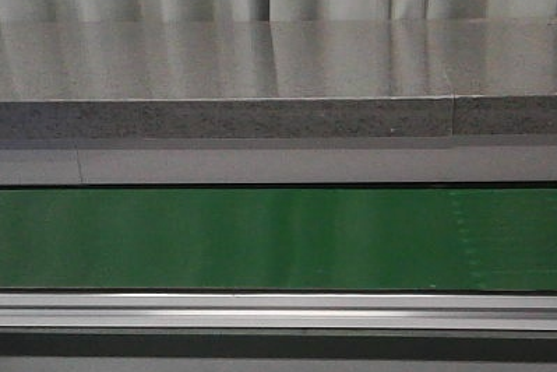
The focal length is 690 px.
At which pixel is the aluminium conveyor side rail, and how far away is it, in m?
(251, 312), 0.367 m
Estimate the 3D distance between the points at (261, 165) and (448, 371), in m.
0.36
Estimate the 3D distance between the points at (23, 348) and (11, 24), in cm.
103.4
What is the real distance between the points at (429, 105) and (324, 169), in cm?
12.5
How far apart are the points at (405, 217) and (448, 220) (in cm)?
2.8
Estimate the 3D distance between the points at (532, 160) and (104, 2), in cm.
92.2
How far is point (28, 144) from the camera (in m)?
0.69
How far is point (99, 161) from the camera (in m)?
0.69
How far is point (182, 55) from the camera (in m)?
1.26
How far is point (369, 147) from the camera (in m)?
0.68
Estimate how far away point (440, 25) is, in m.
1.22
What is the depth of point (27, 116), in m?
0.66
